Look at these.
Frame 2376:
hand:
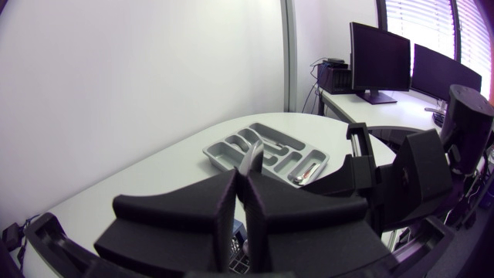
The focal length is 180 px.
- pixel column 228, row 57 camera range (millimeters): 866
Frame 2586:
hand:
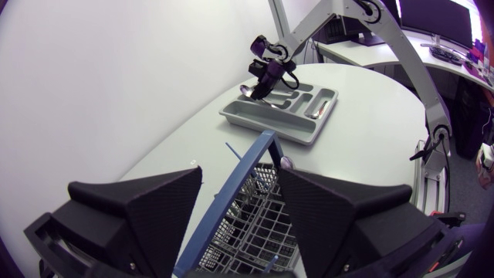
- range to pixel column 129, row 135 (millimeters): 634
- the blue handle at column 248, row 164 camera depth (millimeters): 184
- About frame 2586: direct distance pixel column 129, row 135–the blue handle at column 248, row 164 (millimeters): 651
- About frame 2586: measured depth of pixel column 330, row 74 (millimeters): 731
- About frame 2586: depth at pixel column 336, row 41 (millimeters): 1098
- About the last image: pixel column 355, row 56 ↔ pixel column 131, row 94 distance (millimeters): 1203
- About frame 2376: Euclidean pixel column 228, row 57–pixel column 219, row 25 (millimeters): 181
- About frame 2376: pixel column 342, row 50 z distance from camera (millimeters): 1618
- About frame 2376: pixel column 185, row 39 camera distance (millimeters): 673
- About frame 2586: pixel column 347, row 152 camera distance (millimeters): 387
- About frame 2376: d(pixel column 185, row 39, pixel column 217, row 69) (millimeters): 231
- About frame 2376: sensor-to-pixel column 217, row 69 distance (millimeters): 840
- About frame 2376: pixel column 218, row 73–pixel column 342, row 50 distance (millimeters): 1603
